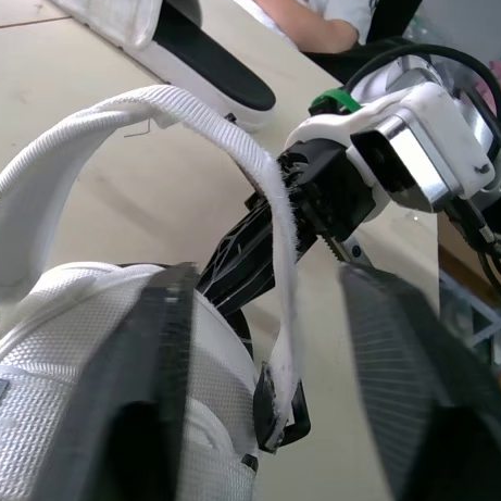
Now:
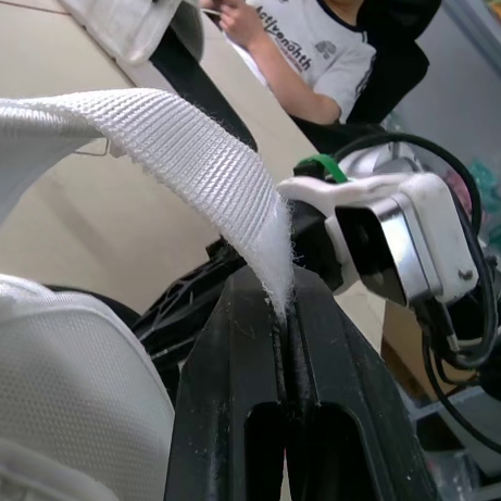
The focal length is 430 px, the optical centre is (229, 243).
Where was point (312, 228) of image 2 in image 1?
[335, 161]
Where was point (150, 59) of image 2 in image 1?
[153, 38]
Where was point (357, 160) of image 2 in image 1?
[368, 84]
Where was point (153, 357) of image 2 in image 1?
[218, 305]
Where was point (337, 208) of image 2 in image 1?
[352, 136]
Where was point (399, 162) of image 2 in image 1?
[411, 74]
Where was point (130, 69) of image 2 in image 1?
[138, 53]
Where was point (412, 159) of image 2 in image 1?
[425, 67]
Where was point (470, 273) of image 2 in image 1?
[486, 166]
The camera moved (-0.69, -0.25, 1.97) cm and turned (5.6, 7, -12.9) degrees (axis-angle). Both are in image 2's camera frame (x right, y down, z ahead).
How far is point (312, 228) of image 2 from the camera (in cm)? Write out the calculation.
Match in image 1: (335, 161)
Lens distortion: small
With the camera's turn undone = (335, 161) rotated by (-5.6, -7, 12.9) degrees = (291, 224)
Disparity in x = 291 - 312 = -21 px
Pixels from centre = 291 - 229 = 62 px
Depth = (focal length * move right - pixels from centre * move ahead) / disparity = (430 * (-0.69) - 62 * 1.97) / (-21) = (-296.7 - 122.14) / (-21) = -418.84 / (-21) = 19.9 cm
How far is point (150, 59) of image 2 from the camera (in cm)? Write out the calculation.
Match in image 1: (153, 38)
Lens distortion: small
With the camera's turn undone = (153, 38) rotated by (-5.6, -7, 12.9) degrees = (145, 66)
Disparity in y = 66 - 59 = 7 px, too small to triangulate
Depth: about 33.3 cm
